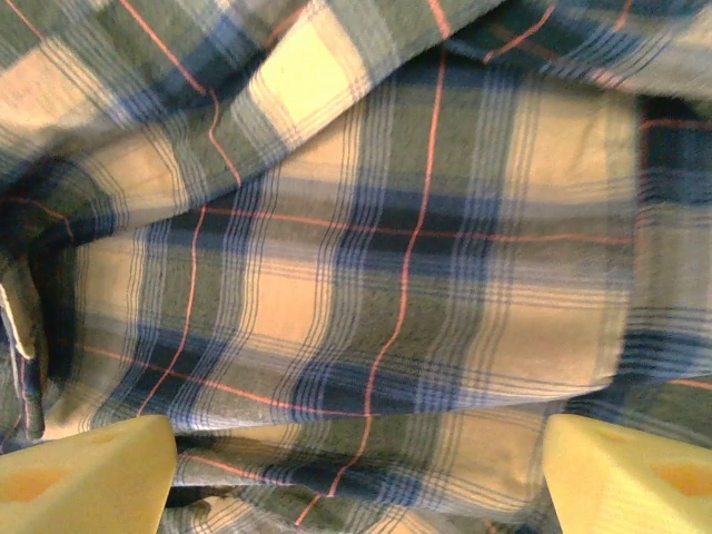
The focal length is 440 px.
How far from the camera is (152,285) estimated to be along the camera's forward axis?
27.8 centimetres

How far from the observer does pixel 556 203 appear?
0.638ft

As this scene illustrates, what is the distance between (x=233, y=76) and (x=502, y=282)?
0.179 metres

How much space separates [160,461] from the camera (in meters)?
0.088

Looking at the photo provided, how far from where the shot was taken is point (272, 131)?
9.23 inches

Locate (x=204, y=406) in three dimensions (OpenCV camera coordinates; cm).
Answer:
(-8.2, 7.3, 23.6)

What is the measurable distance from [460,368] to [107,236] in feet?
0.787

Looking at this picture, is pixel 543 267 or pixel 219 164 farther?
pixel 219 164

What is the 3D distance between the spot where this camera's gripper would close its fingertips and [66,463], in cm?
5.3

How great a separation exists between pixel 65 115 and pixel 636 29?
25.2 cm

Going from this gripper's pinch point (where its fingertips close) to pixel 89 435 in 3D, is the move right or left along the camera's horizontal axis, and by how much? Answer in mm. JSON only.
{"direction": "left", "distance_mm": 50}

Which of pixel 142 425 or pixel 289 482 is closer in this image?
pixel 142 425

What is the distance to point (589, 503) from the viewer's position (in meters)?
0.077

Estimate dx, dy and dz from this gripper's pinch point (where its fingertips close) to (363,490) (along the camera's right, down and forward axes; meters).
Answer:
(0.003, 0.069, 0.115)

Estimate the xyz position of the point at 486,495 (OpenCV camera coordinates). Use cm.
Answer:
(6.1, 10.5, 20.5)

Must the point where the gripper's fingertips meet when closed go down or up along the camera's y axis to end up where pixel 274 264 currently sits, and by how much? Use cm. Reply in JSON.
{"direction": "up", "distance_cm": 4.0}

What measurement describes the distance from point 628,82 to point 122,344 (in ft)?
1.003

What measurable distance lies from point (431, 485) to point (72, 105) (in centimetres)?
25.4

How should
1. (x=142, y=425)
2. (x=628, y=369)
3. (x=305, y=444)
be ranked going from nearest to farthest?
(x=142, y=425) → (x=628, y=369) → (x=305, y=444)

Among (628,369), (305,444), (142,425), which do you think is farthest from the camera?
(305,444)

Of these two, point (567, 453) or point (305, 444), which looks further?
point (305, 444)

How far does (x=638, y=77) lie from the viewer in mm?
161

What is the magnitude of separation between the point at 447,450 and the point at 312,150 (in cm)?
17.1

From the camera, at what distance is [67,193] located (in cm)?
27.3

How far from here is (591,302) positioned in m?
0.170

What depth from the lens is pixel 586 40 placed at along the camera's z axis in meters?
0.165

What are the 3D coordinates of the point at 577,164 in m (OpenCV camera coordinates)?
(0.098, -0.048, 0.193)
